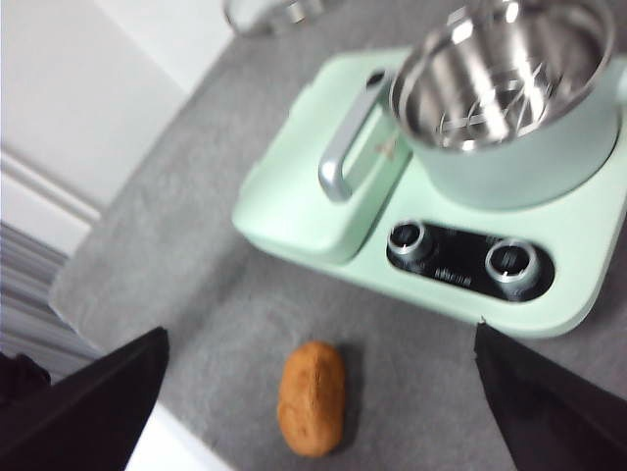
Q: What's the range from the camera to point (595, 351), in mm?
A: around 318mm
Q: Assess if point (168, 54) is at a larger distance from the camera than point (490, 205).
A: yes
Q: For this image, determine the depth of point (88, 111). Give it in mm.
A: around 1366mm
